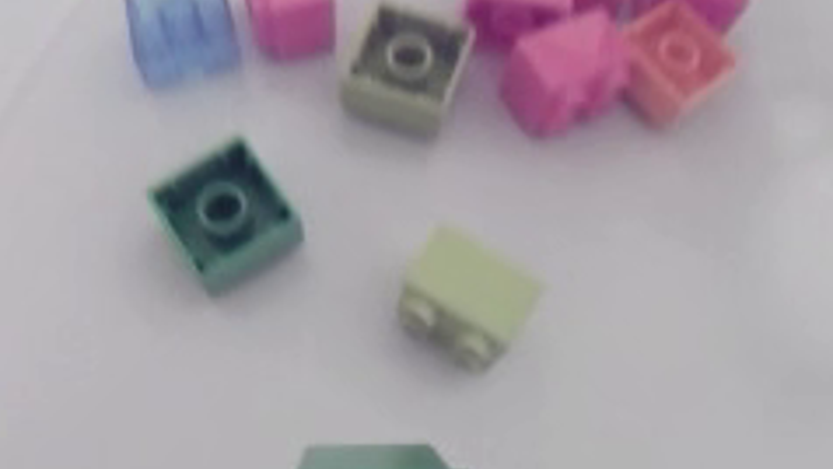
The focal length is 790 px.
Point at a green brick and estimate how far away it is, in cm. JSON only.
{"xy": [470, 295], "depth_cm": 19.5}
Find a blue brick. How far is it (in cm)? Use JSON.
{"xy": [173, 5], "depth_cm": 22.1}
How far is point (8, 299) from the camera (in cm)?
21.9
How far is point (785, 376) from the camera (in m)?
0.23
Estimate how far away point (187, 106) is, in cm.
23.6
